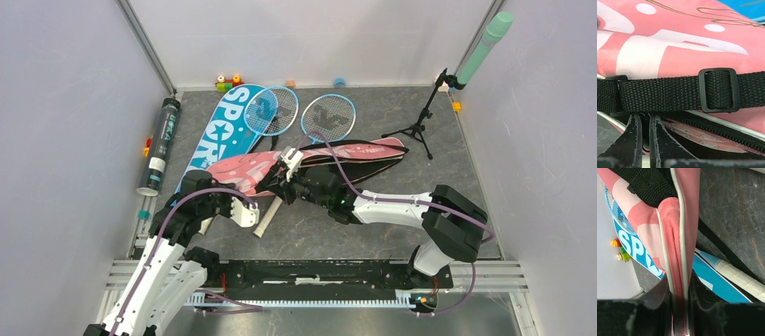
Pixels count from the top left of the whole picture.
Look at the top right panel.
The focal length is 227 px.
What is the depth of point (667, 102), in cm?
12.5
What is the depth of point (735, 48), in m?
0.18
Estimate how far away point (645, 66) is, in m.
0.14
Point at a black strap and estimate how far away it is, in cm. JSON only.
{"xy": [664, 91], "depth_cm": 12.6}
